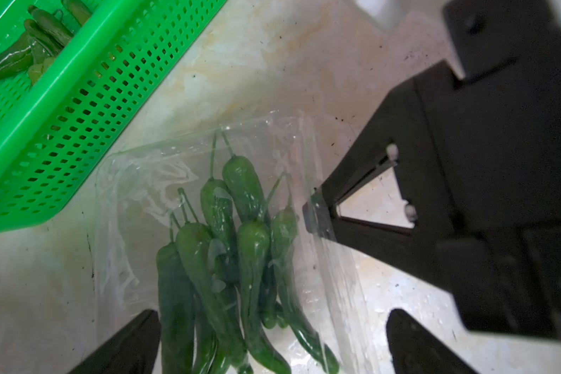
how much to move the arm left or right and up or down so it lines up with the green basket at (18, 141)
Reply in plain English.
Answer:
Lining up the fingers on the green basket means moving them 13.7 cm to the left and 5.0 cm up.
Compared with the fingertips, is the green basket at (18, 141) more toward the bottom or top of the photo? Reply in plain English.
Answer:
The green basket at (18, 141) is nearer the top of the photo than the fingertips.
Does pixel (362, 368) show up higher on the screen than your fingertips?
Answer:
No.
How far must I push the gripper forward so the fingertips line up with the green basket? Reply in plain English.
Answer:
The approach depth from the fingertips to the green basket is about 6.4 cm.
